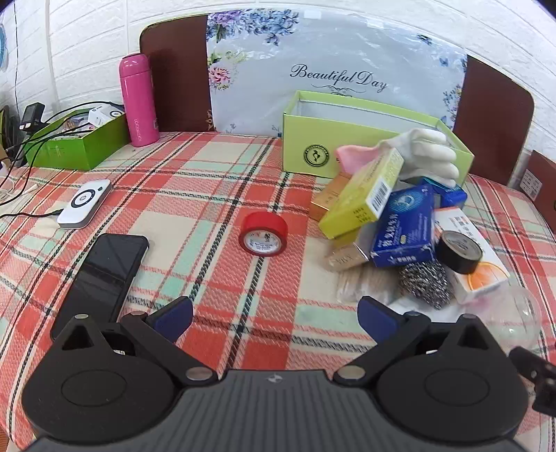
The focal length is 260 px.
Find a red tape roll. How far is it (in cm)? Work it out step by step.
Pixel: (263, 236)
Edges: (240, 232), (286, 235)
Size in the image = √((286 − 240)² + (235 − 232)²) = 46 px
Physical size ≈ 4.1 cm
Distance from the camera = focal length × physical size ÷ size in the image = 260 × 4.1 ÷ 46 = 23.2 cm
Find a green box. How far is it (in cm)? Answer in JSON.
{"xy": [321, 123], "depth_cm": 29.5}
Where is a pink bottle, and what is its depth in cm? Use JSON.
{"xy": [136, 80], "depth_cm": 36.6}
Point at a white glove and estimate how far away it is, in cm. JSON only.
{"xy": [427, 156], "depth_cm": 25.8}
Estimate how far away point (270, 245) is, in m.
0.241
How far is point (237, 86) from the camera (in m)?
0.414
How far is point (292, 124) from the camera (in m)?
0.304
